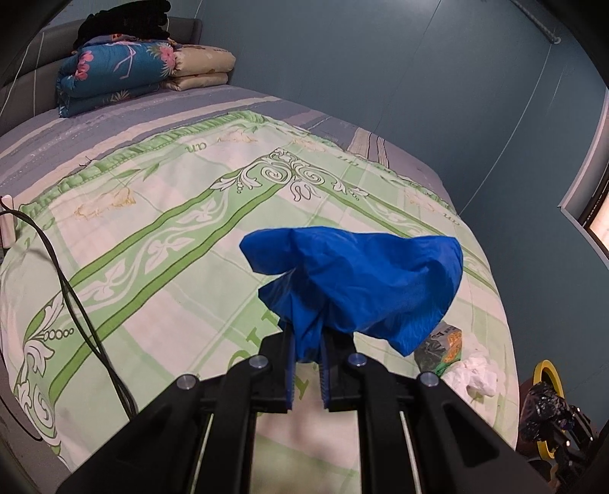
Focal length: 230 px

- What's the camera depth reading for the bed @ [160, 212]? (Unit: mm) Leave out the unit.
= 284
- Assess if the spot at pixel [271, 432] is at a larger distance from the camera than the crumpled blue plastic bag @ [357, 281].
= Yes.
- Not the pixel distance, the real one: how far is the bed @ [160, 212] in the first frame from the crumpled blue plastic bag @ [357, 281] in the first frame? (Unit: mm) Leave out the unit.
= 310
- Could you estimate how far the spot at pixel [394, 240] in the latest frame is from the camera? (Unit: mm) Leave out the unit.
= 95
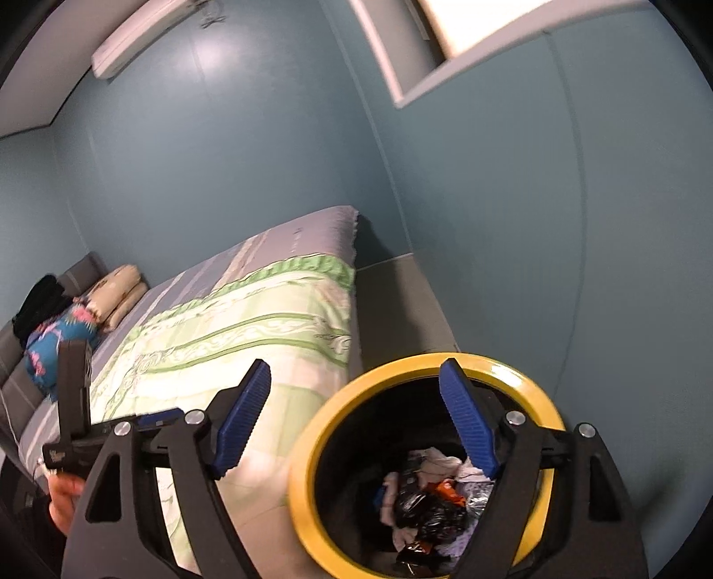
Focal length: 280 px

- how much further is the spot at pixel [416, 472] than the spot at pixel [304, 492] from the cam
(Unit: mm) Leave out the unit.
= 123
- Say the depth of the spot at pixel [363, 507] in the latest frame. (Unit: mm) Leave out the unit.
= 305
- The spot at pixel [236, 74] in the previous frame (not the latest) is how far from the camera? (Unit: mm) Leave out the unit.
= 1372
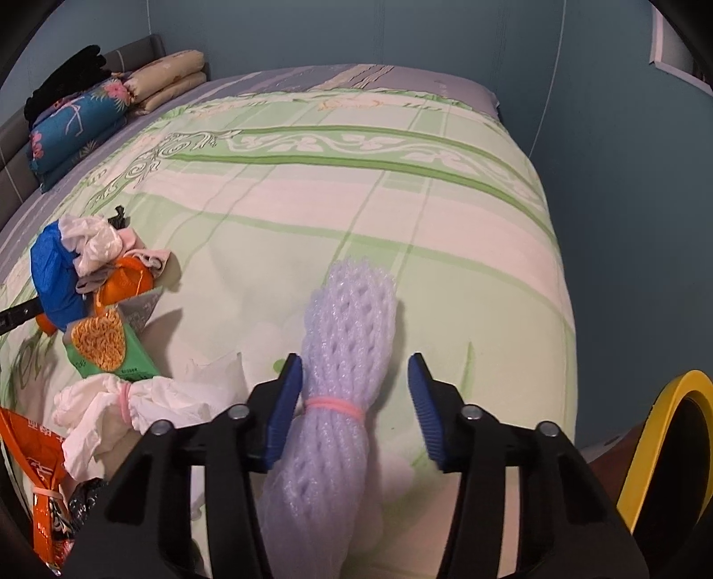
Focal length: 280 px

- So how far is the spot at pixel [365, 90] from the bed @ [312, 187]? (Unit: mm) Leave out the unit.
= 544
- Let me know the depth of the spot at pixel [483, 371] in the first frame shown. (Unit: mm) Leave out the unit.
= 226
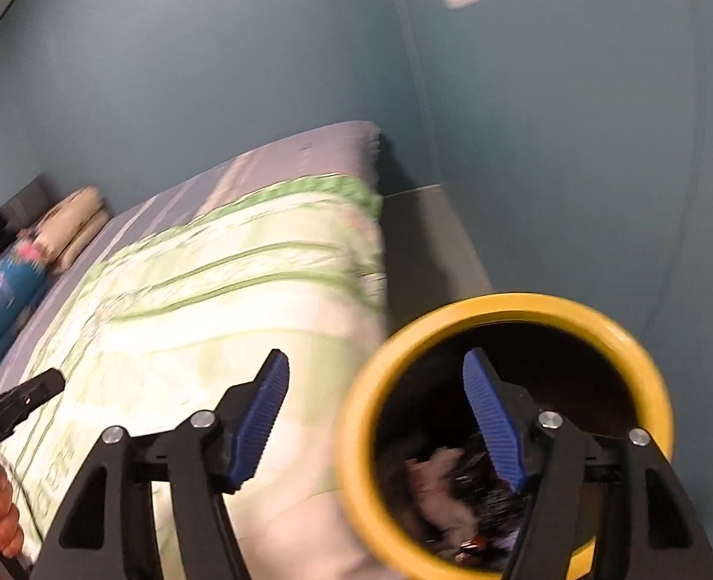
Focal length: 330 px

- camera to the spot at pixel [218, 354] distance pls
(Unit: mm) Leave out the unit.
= 399
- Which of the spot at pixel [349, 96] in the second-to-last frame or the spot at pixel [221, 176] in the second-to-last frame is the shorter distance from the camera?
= spot at pixel [221, 176] in the second-to-last frame
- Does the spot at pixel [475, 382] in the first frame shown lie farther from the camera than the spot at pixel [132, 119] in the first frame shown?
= No.
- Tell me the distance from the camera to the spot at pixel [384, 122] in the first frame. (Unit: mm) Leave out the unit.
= 1320
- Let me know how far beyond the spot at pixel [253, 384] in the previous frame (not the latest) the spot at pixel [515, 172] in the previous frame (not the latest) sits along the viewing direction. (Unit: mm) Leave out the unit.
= 129
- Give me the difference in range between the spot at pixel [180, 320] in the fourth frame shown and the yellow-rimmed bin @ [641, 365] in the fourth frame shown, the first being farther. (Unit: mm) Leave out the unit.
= 304
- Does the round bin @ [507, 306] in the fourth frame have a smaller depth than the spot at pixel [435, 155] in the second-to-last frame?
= No.
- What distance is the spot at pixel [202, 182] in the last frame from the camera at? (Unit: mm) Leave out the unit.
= 1407
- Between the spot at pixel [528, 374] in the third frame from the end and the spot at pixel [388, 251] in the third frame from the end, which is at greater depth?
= spot at pixel [388, 251] in the third frame from the end
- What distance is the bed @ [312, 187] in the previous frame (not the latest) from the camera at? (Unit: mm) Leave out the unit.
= 236
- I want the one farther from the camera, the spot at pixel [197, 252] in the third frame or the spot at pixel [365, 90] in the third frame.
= spot at pixel [365, 90] in the third frame
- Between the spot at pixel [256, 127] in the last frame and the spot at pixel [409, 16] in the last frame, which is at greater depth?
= spot at pixel [256, 127] in the last frame
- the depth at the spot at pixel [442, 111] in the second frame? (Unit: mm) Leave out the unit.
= 386
